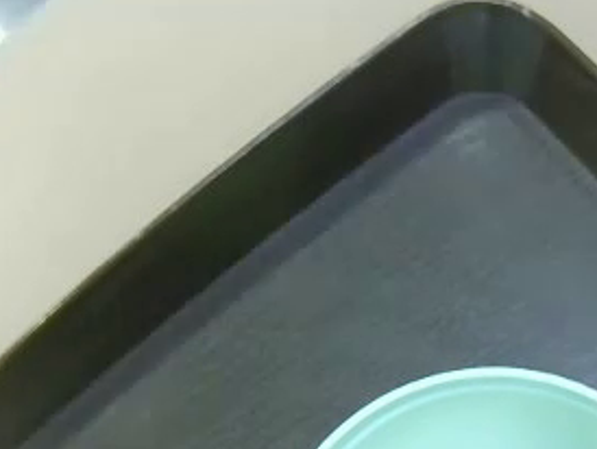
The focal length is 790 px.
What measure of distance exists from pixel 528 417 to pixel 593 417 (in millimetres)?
17

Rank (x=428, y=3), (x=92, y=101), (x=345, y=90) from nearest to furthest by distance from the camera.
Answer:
(x=345, y=90), (x=428, y=3), (x=92, y=101)

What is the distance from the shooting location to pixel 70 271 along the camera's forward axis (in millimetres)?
297

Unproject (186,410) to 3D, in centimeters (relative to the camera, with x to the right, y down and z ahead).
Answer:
(-3.9, 6.2, 26.2)

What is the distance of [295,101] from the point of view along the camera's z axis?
11.50 inches

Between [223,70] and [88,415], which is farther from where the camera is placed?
[223,70]

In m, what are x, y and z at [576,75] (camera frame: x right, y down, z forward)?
(0.087, -0.049, 0.239)

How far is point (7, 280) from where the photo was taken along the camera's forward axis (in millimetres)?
306

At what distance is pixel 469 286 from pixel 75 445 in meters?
0.149

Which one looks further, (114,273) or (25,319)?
(25,319)

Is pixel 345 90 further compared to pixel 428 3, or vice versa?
pixel 428 3

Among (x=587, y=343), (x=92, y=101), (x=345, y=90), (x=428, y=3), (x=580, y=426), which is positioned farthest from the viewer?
(x=92, y=101)

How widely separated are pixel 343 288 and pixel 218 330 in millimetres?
45

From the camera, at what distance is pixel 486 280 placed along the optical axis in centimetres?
24.6

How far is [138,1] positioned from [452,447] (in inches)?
9.21

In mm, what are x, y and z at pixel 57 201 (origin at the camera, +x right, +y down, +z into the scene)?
(-97, -11, 310)

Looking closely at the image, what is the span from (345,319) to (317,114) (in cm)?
6.7

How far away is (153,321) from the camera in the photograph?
0.896 feet

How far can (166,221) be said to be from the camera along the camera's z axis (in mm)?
258

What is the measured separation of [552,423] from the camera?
183mm

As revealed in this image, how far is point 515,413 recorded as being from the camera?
7.33 inches

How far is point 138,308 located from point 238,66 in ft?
0.332

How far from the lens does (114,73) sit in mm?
323
